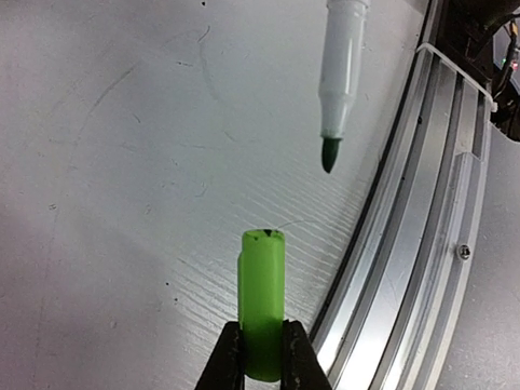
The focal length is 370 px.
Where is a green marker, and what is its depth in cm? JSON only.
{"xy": [262, 256], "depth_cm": 8.7}
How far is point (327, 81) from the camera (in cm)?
7.0
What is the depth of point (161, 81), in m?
0.21
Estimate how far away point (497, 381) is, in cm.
19.2
